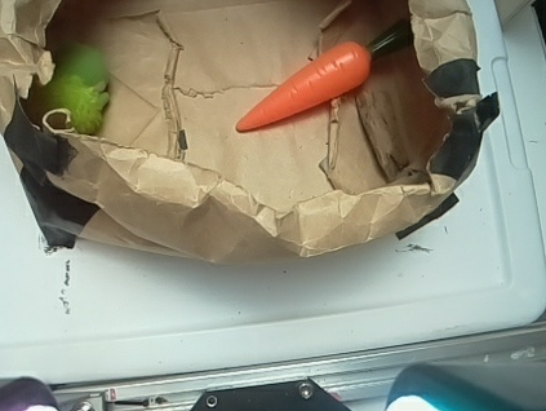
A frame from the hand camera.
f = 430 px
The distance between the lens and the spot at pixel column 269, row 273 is 305 millimeters.
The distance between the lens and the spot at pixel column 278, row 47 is 326 millimeters.
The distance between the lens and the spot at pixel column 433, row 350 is 314 millimeters.
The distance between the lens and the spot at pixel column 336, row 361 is 302 millimeters.
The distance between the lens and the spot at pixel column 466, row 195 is 338 millimeters.
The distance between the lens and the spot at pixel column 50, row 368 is 272 millimeters.
